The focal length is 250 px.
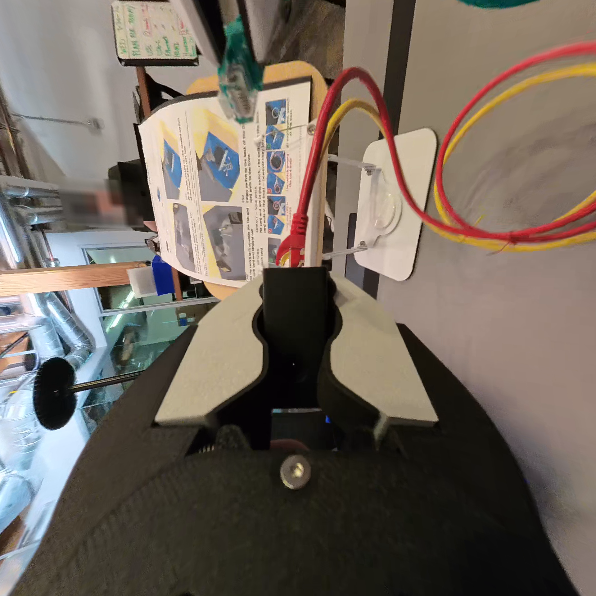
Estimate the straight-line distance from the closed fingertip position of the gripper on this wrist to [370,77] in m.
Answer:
0.131

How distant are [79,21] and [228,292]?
4856 mm

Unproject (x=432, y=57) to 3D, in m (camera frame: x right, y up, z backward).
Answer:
(0.180, 0.321, -0.335)

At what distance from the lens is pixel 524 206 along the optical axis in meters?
0.264

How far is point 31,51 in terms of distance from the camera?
2938mm

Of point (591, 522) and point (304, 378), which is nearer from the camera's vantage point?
point (304, 378)

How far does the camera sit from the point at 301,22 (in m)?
2.053

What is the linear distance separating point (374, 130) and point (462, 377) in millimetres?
436

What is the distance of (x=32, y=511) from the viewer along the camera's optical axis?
2.743 metres

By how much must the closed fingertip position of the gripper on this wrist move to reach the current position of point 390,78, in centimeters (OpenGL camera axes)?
(14.9, 34.5, -26.1)

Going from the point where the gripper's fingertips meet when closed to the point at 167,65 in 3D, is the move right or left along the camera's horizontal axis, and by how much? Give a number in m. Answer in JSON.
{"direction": "left", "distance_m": 0.556}

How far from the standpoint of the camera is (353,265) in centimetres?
57.0

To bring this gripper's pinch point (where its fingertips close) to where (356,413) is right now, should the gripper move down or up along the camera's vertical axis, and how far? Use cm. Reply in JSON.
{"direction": "down", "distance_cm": 4.1}

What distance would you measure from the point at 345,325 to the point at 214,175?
0.395 m

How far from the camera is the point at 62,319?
2925 mm

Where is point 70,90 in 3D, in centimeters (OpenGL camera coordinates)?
(-286.9, 261.9, -315.5)

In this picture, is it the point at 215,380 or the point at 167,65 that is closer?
the point at 215,380

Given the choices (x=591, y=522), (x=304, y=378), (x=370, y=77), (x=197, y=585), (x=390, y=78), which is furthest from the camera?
(x=390, y=78)

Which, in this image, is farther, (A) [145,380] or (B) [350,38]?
(B) [350,38]

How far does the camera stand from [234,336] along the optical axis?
0.283 feet

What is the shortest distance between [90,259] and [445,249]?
430.0cm

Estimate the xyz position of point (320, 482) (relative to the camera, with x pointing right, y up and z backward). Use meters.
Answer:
(0.004, -0.035, -0.047)

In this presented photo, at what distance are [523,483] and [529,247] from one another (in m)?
0.305

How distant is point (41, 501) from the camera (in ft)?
9.043

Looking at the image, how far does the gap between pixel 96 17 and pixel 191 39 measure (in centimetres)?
366.7

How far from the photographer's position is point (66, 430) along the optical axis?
102.84 inches

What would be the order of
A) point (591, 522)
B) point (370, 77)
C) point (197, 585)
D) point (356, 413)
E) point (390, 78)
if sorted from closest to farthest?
point (197, 585)
point (356, 413)
point (370, 77)
point (591, 522)
point (390, 78)
